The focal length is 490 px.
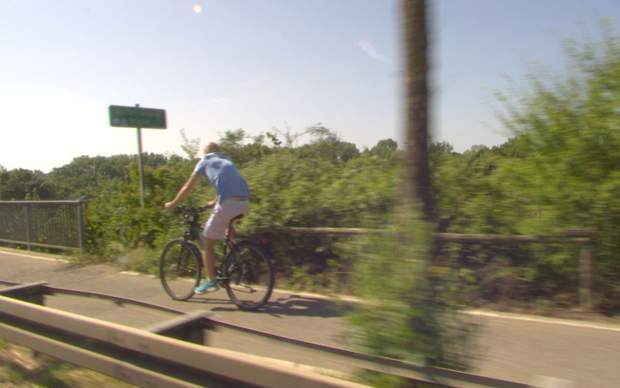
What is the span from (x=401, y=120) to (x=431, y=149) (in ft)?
0.72

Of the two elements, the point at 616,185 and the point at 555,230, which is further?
the point at 555,230

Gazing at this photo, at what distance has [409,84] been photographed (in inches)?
93.6

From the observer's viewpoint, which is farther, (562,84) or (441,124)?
(562,84)

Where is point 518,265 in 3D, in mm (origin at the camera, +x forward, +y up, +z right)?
(5234, -766, 2307)

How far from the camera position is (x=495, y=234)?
5.22 metres

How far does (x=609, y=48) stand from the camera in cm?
459

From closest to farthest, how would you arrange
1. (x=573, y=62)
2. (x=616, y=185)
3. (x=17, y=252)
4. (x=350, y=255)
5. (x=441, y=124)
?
1. (x=441, y=124)
2. (x=616, y=185)
3. (x=573, y=62)
4. (x=350, y=255)
5. (x=17, y=252)

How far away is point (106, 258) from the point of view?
8.95m

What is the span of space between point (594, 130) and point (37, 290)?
7095 millimetres

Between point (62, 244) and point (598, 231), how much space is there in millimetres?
9284

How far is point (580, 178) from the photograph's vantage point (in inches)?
181

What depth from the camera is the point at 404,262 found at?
5.61 m

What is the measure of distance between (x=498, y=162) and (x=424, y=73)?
172 inches

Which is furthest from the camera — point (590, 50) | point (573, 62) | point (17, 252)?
point (17, 252)

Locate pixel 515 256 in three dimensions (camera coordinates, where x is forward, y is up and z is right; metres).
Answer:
(5.26, -0.66, 2.28)

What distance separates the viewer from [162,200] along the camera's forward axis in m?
8.67

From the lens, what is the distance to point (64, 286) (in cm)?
716

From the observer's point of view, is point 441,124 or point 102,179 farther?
point 102,179

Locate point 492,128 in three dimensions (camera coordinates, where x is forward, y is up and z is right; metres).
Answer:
(5.21, 0.69, 2.01)

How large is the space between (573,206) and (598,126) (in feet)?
3.30

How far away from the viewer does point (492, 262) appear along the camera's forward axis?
219 inches

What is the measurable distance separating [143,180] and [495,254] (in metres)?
5.99
